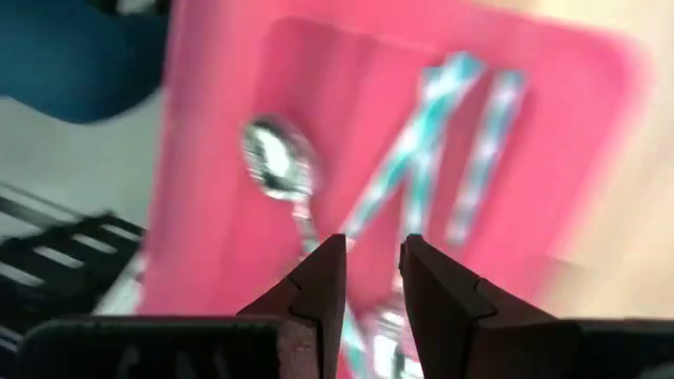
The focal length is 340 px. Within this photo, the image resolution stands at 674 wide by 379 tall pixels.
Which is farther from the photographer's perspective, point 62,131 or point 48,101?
point 62,131

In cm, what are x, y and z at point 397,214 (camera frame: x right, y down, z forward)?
(3.5, 1.4, 21.4)

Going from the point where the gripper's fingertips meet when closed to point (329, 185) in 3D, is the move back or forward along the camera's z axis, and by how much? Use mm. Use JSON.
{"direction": "forward", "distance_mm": 111}

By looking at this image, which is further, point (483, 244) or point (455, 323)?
point (483, 244)

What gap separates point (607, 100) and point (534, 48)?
46mm

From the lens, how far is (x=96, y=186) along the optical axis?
1142mm

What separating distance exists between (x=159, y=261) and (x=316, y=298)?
22.7cm

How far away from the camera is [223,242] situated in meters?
0.249

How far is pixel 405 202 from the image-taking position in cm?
21.1

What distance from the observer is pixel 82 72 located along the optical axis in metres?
0.425

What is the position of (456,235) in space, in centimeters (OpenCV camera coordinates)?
(7.1, 2.6, 20.9)

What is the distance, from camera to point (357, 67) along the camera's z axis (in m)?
0.202

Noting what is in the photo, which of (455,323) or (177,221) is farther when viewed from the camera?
(177,221)

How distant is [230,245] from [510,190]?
190mm

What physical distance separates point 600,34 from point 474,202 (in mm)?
106

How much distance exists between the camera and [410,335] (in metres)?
0.224

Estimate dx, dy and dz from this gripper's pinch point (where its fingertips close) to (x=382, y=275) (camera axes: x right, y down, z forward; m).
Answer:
(0.017, 0.036, 0.115)

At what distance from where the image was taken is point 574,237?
19.4cm

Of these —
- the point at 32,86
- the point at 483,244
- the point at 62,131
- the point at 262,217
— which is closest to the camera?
the point at 483,244

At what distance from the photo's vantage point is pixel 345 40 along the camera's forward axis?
200 millimetres

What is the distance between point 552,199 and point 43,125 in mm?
1487

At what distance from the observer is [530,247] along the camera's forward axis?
20.1cm

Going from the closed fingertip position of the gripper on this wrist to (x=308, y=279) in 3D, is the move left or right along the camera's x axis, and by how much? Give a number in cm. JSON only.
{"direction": "left", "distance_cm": 1.8}

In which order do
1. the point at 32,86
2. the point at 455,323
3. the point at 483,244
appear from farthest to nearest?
1. the point at 32,86
2. the point at 483,244
3. the point at 455,323

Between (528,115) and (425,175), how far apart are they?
0.064m

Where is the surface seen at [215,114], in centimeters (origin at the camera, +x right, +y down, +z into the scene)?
(-8.4, -5.3, 22.9)

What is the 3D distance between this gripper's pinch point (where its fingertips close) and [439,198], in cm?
11.1
